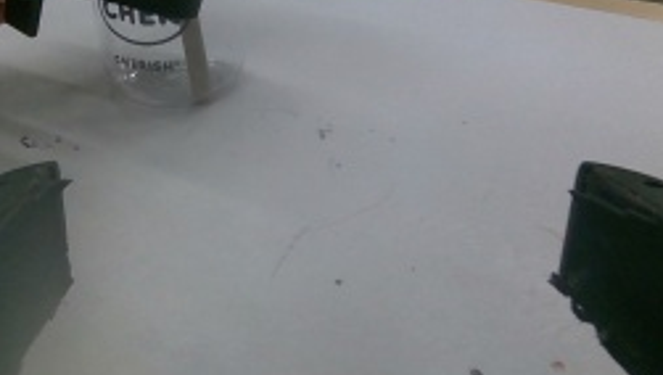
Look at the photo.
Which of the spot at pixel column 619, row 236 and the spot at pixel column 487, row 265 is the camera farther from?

the spot at pixel column 487, row 265

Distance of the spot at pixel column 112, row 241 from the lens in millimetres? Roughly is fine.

roughly 193 mm

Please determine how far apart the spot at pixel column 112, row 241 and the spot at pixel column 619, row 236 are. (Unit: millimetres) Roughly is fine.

roughly 158 mm

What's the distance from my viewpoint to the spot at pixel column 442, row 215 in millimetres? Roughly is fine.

roughly 212 mm

